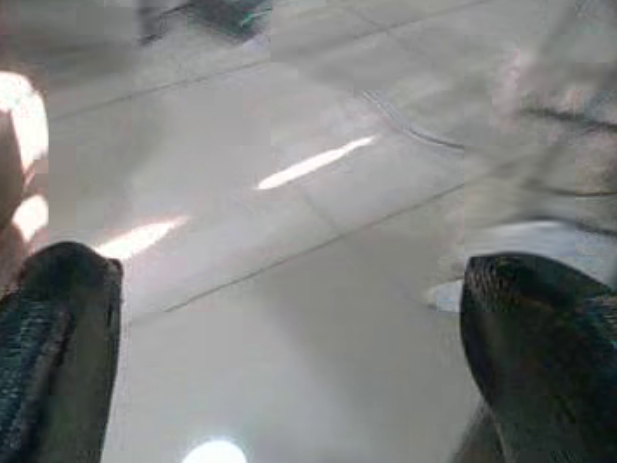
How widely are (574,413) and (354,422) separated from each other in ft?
2.934

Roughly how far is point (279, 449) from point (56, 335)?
87.6 cm

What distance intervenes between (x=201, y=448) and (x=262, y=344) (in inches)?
7.05

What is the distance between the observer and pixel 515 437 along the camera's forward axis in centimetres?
8.8

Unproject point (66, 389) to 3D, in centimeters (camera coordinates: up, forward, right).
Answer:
(-1.6, 6.8, -2.4)

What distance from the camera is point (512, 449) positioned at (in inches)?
3.59

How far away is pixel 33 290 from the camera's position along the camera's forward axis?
2.94 inches

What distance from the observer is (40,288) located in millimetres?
75

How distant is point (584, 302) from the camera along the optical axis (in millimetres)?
80

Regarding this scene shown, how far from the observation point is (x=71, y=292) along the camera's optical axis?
0.076 metres

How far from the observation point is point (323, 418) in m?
0.936

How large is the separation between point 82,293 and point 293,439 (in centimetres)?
87.7

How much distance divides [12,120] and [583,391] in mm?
856

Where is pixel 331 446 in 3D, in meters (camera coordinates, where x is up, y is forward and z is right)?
(-0.274, 0.912, 0.028)

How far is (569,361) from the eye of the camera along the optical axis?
76mm

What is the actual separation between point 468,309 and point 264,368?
895 millimetres

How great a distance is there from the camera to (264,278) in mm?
1102

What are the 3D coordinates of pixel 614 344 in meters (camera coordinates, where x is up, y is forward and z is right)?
(-0.011, 0.073, 0.030)
